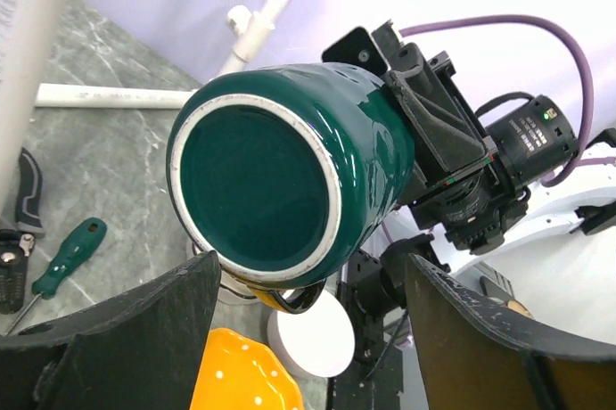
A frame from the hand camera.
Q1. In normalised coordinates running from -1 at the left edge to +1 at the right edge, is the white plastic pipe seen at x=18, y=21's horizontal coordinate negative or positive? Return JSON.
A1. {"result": "negative"}

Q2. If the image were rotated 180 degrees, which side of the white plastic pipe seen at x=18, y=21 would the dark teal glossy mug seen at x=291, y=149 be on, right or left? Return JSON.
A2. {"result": "left"}

